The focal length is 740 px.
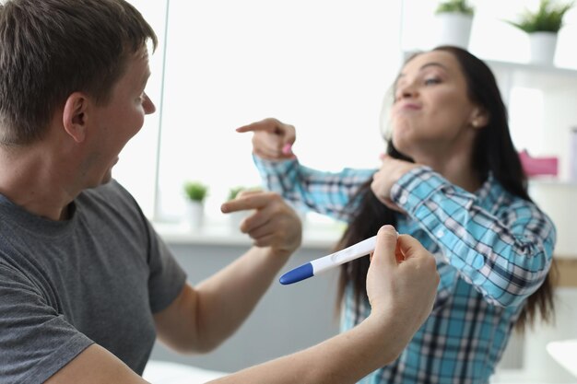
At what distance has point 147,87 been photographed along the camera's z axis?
284cm

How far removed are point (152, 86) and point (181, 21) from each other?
0.92ft

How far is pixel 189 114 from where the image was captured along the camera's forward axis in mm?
2922

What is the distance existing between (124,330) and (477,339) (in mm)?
639

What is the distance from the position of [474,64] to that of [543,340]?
1365 millimetres

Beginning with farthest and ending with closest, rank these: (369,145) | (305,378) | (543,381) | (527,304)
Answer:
1. (369,145)
2. (543,381)
3. (527,304)
4. (305,378)

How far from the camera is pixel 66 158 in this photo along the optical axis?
3.35 feet

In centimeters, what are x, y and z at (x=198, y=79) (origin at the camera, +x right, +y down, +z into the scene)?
(-35, -44, 291)

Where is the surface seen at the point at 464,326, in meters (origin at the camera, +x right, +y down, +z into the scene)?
(0.32, 0.25, 1.36)

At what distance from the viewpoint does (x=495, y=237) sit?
1.19m

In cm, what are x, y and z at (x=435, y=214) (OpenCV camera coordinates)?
(25, 4, 125)

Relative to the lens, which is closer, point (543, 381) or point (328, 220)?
point (543, 381)

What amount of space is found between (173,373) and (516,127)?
182cm

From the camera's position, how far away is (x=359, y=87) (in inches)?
121

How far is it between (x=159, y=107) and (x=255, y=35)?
1.58ft

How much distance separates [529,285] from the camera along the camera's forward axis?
3.89 ft

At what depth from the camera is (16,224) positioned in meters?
1.00

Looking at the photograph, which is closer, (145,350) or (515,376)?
(145,350)

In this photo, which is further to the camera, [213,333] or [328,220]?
[328,220]

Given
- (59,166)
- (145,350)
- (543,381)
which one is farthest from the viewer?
(543,381)

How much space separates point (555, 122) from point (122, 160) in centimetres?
163

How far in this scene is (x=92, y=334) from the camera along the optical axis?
1107 mm

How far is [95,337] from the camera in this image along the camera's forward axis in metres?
1.11
